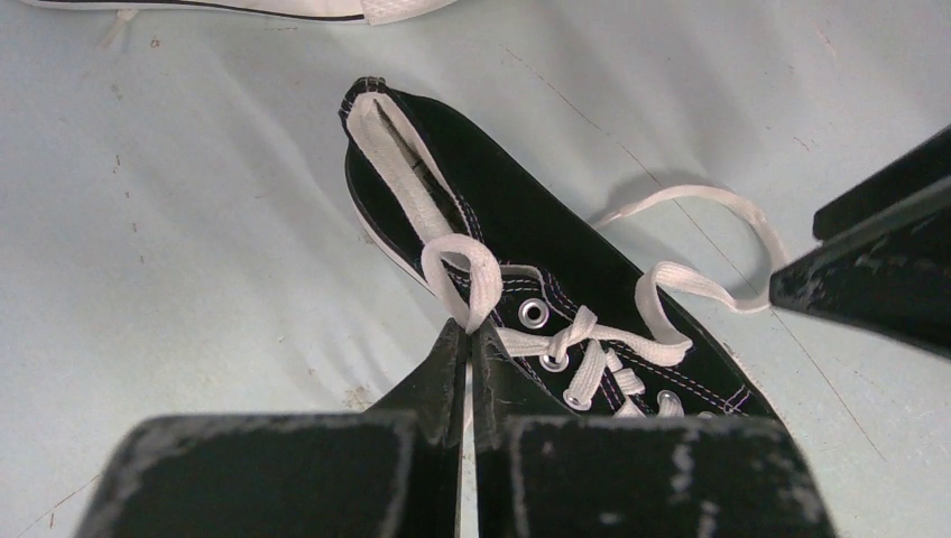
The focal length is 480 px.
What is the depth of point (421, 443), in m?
0.039
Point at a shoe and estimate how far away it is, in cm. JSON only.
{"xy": [519, 268], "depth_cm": 15.9}
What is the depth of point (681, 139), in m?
0.229
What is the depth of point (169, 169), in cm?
21.5
